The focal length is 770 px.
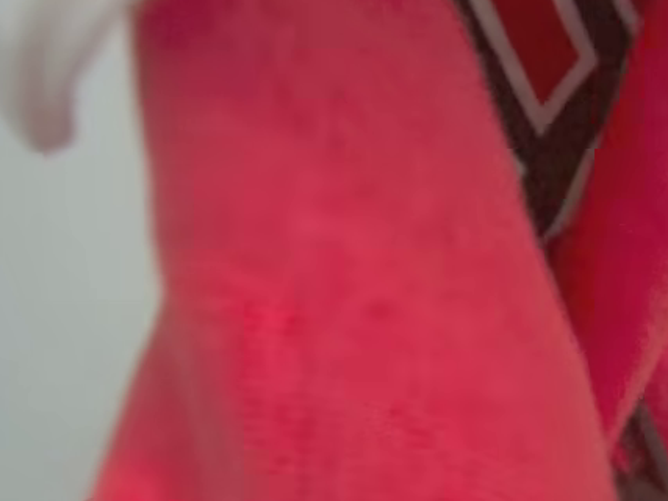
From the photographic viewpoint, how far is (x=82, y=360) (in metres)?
0.711

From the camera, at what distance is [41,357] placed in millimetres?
681

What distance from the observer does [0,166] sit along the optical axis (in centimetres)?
60.5

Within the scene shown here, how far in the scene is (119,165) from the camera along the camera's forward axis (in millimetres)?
675

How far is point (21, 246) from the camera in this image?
2.084 ft

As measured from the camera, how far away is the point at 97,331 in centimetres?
71.3

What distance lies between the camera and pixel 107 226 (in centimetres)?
68.5

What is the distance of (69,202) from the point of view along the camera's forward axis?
65.3 centimetres

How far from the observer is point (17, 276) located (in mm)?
641
